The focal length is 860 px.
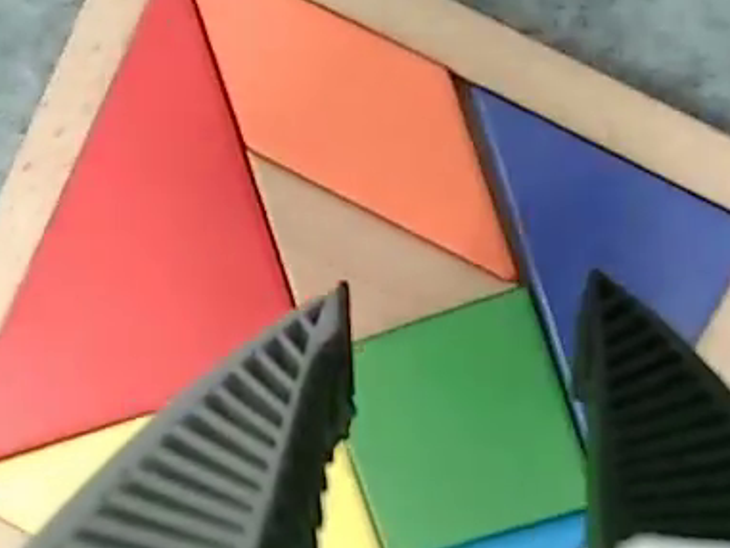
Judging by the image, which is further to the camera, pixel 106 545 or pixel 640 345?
pixel 640 345

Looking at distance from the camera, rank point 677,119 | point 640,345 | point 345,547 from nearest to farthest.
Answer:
point 640,345 → point 677,119 → point 345,547

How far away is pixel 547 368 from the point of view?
0.139m

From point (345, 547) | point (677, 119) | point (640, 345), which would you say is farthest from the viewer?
point (345, 547)

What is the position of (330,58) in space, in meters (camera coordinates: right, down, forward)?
(-0.006, -0.036, 0.141)

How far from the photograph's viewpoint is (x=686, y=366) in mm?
104

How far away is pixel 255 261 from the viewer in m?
0.148

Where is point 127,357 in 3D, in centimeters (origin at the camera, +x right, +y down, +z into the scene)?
(-4.0, 1.4, 15.4)

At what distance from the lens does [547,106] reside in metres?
0.134

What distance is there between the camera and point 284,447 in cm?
9.7

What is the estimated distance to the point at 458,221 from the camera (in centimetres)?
13.9

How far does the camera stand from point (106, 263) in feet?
0.505

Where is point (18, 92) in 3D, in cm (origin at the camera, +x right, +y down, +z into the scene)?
(-6.2, -3.3, 15.9)

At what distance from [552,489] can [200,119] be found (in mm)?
85

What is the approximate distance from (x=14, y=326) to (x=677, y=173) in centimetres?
11.5

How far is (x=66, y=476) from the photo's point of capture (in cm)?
15.9

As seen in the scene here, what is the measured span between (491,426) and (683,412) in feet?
0.159

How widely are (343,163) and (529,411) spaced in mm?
50

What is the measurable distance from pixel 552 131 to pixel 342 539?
7.7cm

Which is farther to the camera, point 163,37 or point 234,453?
point 163,37

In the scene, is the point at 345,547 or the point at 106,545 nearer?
the point at 106,545

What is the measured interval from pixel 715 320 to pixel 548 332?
2.6cm

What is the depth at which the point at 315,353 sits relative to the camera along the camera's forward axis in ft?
0.364
